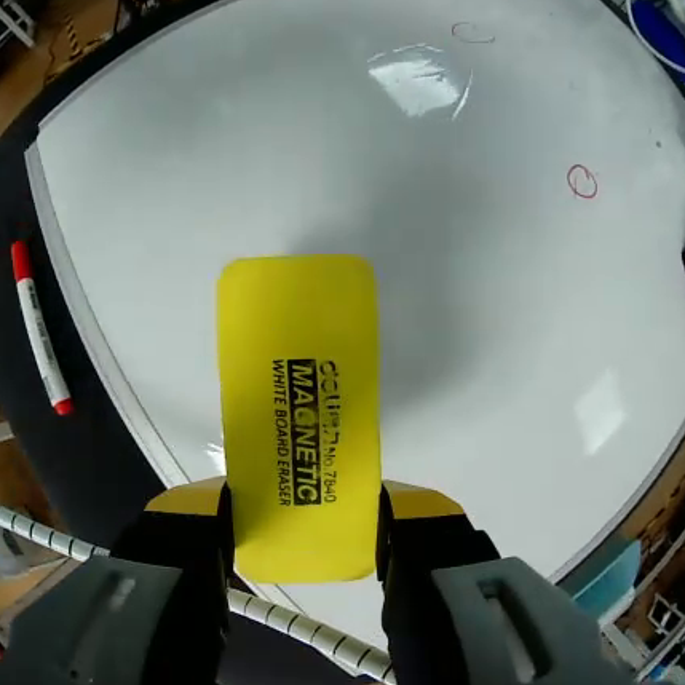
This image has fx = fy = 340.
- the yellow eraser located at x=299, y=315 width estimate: 4.2 centimetres
